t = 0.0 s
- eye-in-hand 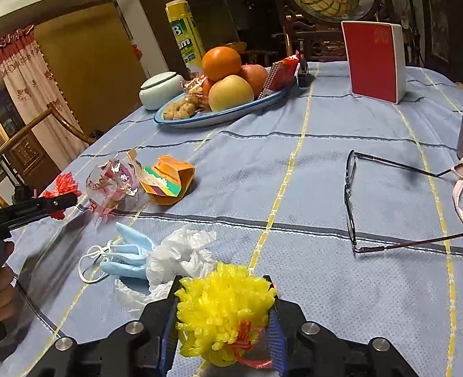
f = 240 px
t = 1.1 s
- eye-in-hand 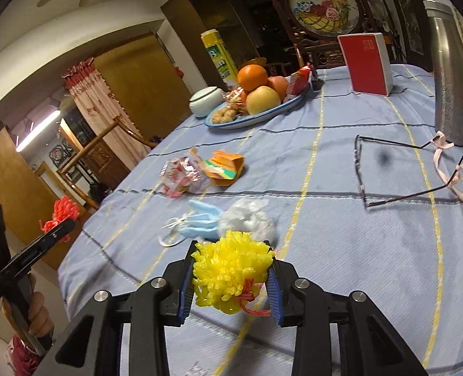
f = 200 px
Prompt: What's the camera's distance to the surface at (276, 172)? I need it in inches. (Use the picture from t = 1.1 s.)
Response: 10.2

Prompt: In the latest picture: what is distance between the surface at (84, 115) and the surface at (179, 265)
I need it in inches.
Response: 78.6

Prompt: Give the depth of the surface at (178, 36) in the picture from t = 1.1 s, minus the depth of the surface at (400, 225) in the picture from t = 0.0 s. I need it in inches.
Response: 65.7

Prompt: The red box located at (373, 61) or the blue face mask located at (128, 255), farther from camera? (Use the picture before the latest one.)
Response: red box

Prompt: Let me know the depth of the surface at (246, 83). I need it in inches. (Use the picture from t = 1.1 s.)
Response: 16.0

